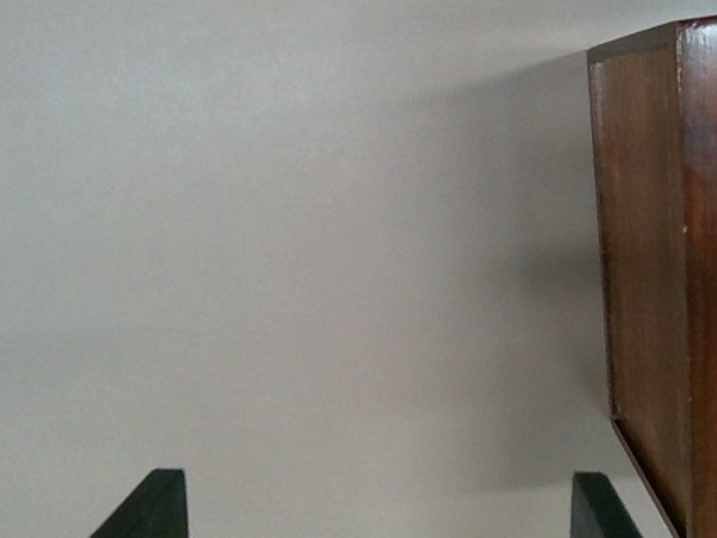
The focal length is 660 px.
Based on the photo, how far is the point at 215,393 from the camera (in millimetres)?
653

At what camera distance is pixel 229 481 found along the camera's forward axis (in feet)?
2.217

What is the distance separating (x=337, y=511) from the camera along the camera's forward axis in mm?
670

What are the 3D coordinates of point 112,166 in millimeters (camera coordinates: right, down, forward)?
(-220, -92, 610)

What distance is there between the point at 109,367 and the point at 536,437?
420 millimetres

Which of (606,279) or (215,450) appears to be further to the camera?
(215,450)

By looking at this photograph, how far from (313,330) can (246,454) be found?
0.490ft

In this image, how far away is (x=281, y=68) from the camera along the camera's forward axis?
57.0cm

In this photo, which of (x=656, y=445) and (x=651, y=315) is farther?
(x=656, y=445)

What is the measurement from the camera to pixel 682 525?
1.381 feet

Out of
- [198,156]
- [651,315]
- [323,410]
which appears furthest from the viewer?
[323,410]

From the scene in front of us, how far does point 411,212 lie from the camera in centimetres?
58.7

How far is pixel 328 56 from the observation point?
0.562 meters

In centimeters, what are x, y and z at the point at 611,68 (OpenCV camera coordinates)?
(19.0, -15.1, 47.5)

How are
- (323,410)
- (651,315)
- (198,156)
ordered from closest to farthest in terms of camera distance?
(651,315)
(198,156)
(323,410)

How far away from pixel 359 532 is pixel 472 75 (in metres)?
0.461

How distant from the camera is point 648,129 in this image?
400mm

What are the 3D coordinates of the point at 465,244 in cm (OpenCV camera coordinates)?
(9.8, -2.2, 58.8)

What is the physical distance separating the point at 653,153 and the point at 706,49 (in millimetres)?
76

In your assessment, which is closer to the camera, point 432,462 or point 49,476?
point 432,462

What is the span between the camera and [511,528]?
65.2 centimetres

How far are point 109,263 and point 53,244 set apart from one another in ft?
0.178

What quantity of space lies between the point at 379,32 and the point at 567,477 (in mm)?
454
